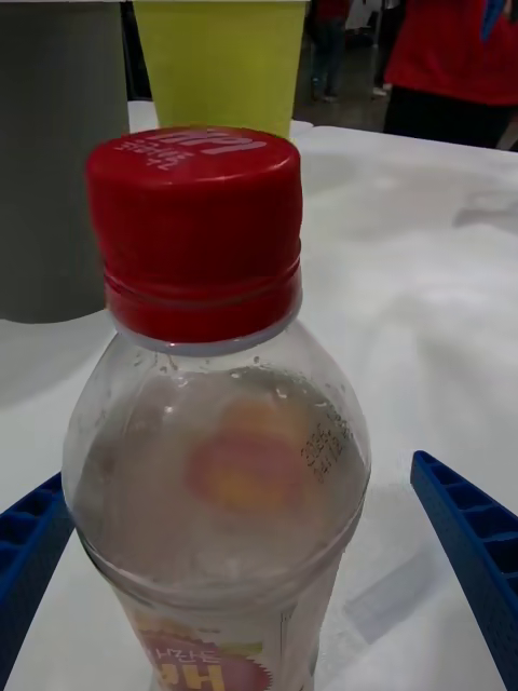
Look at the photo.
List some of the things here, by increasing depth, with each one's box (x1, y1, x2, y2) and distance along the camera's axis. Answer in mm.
- gray cup: [0, 2, 127, 323], 274 mm
- yellow-green cup: [135, 0, 305, 137], 448 mm

